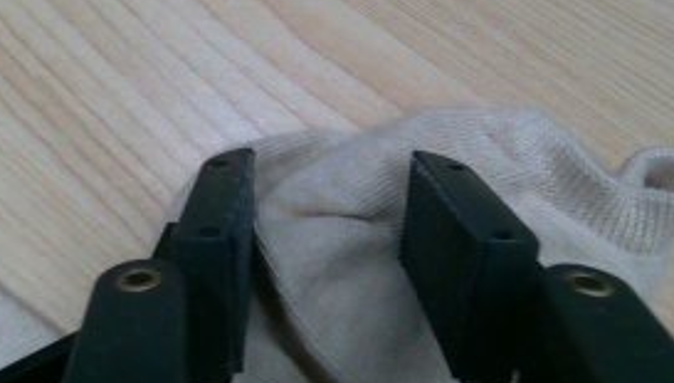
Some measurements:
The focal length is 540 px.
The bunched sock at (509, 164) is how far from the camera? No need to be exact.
11 centimetres
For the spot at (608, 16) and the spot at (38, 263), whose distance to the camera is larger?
the spot at (608, 16)
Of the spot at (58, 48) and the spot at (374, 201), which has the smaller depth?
the spot at (374, 201)
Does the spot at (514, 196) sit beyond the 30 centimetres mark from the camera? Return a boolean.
false
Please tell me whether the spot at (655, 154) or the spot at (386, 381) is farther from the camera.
the spot at (655, 154)
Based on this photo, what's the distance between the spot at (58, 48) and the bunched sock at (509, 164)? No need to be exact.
11 centimetres
